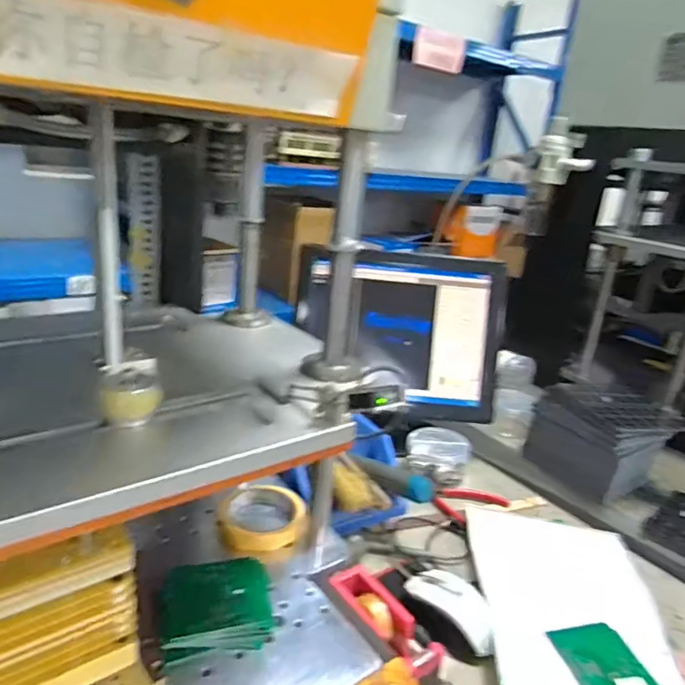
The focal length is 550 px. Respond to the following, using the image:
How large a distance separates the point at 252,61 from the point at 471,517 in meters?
0.654

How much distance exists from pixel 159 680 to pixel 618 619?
0.503 meters

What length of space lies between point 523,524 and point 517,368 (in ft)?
1.574

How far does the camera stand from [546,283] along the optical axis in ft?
4.370

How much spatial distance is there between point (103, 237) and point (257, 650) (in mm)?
369

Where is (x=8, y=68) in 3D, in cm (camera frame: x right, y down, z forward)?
(-15.3, -12.5, 25.1)

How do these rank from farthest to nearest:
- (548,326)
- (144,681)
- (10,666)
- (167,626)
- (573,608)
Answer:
(548,326) → (573,608) → (167,626) → (144,681) → (10,666)

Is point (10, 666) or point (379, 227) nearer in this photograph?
point (10, 666)

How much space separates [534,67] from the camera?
226.6cm

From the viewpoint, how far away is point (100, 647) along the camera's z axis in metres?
0.387

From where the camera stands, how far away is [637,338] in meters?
1.309

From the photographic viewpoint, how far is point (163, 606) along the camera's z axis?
0.487m

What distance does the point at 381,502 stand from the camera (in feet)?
2.246

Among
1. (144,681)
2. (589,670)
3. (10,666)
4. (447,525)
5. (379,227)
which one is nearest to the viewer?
(10,666)

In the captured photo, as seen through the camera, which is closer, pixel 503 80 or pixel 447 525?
pixel 447 525

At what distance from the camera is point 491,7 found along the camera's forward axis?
238.6 cm

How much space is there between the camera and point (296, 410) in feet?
1.470

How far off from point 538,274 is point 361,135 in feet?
3.303

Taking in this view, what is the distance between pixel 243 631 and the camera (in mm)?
476

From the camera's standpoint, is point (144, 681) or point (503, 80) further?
point (503, 80)

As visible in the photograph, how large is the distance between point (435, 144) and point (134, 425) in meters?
2.426

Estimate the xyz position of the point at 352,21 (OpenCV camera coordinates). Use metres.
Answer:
(0.006, -0.190, 0.324)

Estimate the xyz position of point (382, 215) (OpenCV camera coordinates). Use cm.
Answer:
(16.9, -53.9, 233.4)
